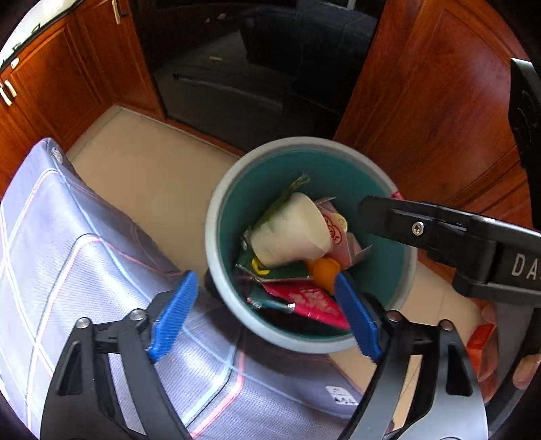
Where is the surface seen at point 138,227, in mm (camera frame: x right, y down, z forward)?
(-245, 15, 348)

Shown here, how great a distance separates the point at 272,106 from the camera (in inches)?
15.39

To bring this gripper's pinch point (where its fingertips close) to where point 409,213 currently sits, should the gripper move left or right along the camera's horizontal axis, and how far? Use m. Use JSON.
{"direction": "right", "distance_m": 0.057}

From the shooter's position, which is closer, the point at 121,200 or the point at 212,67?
the point at 212,67

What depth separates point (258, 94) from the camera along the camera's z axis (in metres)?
0.380

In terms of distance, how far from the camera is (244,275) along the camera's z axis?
220 mm

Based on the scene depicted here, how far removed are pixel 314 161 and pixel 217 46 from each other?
32.1 cm

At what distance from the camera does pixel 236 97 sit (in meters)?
0.420

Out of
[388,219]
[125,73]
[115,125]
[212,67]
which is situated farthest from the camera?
[115,125]

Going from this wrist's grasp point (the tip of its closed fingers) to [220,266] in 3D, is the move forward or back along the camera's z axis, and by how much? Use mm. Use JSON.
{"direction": "forward", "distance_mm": 36}

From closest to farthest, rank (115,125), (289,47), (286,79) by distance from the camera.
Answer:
(289,47), (286,79), (115,125)

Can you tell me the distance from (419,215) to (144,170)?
0.827 meters

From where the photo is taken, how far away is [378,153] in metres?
0.339

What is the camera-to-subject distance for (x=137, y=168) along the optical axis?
2.244 feet

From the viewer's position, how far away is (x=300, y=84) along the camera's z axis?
307 millimetres

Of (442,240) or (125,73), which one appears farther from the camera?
(125,73)

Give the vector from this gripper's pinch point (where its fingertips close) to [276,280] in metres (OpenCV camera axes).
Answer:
(0.014, 0.035, 0.101)

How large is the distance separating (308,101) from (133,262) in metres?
0.373

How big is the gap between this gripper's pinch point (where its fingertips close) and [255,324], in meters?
0.052

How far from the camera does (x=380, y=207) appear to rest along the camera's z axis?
0.082m

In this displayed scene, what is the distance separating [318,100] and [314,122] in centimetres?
5.6

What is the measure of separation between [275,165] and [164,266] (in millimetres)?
244

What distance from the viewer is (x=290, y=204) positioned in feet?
0.780

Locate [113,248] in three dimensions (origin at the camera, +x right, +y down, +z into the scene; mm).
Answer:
(-141, 26, 155)

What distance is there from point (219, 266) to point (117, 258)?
0.304ft

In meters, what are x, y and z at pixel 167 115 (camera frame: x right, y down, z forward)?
(-0.367, -0.393, 0.648)
